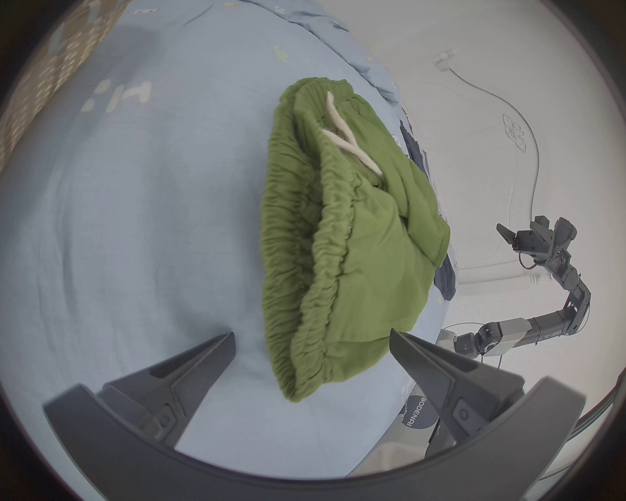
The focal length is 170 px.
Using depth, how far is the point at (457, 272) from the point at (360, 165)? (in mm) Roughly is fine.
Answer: I'd say 910 mm.
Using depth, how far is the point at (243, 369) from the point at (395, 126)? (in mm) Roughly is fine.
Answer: I'd say 726 mm.
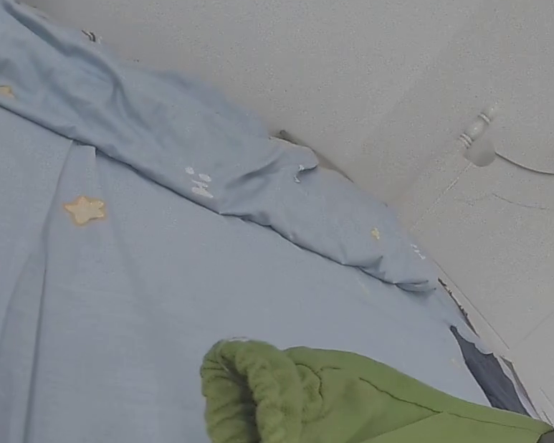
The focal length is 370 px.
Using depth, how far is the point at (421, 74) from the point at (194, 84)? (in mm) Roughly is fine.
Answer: I'd say 1381 mm.
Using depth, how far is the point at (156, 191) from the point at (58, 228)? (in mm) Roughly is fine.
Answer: I'd say 152 mm.
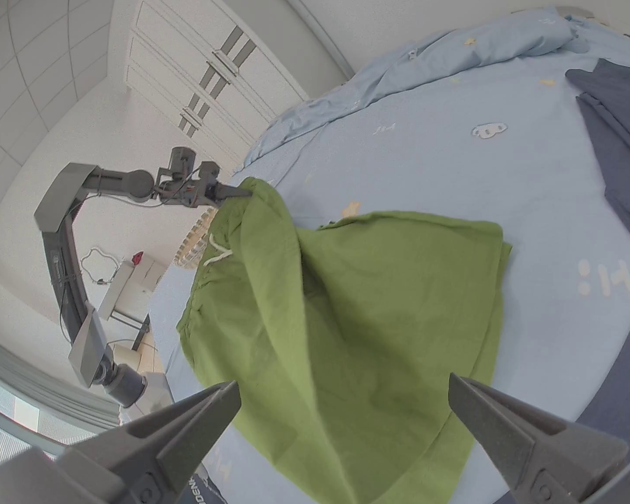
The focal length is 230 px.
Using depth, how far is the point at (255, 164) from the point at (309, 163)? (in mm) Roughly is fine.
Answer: I'd say 648 mm.
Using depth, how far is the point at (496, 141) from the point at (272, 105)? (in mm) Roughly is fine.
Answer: I'd say 1580 mm.
